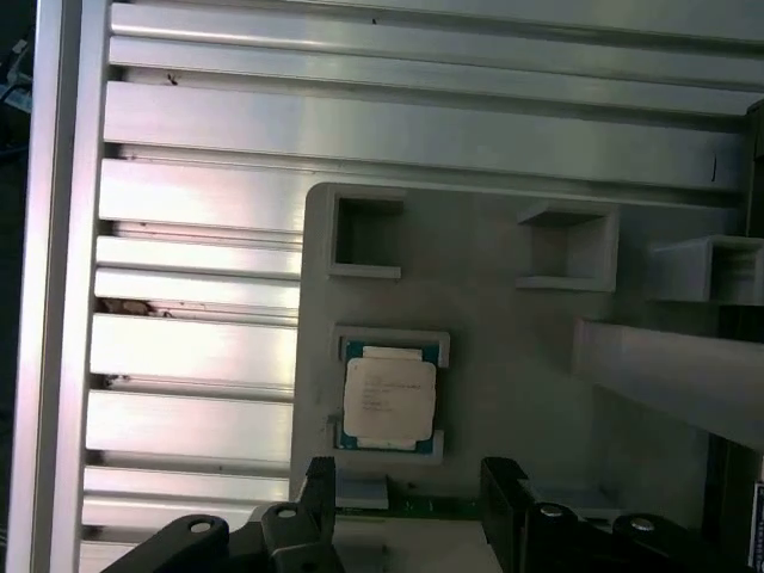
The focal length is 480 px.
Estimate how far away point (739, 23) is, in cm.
24.7
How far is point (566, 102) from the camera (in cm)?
24.7
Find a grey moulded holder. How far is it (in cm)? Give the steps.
Position in the image: (574, 233)
Edges: (565, 288), (569, 200)
Apparent span = √((569 − 565)² + (288 − 200)²) = 88 px
Real span ≈ 3.9 cm
Depth = focal length × real span / apparent span = 480 × 3.9 / 88 = 21.3 cm
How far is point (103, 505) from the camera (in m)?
0.245
